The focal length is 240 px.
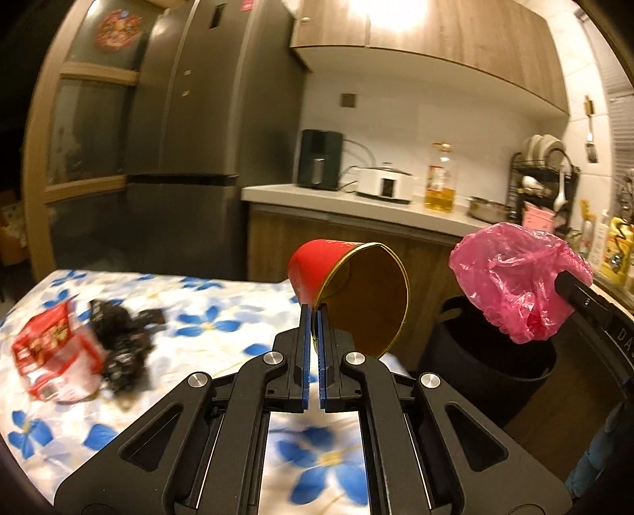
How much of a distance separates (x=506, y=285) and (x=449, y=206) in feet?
3.426

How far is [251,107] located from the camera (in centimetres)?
79.1

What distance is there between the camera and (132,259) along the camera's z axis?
1.069 m

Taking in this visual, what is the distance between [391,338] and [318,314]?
2.32 inches

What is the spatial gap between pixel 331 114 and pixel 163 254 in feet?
3.850

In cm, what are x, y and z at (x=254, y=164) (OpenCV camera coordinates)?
(-24.8, -36.3, 93.1)

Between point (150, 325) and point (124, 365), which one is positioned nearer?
point (124, 365)

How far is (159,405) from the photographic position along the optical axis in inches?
1.98

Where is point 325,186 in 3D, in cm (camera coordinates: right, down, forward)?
(5.3, -31.1, 111.7)

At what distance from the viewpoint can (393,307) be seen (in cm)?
14.3

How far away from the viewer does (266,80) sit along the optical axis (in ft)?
2.663

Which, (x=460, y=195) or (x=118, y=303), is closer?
(x=118, y=303)

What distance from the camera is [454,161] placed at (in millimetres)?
972

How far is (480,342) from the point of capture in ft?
1.183

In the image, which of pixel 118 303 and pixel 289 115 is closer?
pixel 118 303

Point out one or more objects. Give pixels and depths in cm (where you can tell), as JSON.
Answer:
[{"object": "flowered tablecloth", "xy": [222, 329], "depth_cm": 32.8}, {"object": "tall grey fridge", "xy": [190, 139], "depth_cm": 76.1}, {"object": "red snack packet", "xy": [56, 357]}, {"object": "red paper cup", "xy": [349, 293], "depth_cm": 17.6}, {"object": "black plastic bag", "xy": [123, 345], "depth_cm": 19.1}, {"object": "bin", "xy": [487, 369], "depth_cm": 18.8}]

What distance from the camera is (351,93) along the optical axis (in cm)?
117.6

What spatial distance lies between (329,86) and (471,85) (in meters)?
0.828
